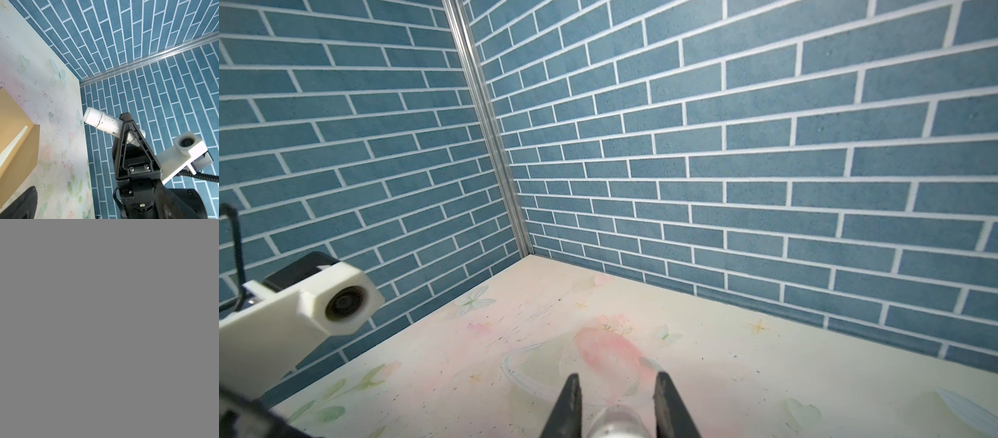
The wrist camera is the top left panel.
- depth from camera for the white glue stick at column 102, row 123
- approx. 17.2 cm
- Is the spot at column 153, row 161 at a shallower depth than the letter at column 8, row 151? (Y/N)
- Y
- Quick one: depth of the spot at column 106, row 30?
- approx. 53.4 cm
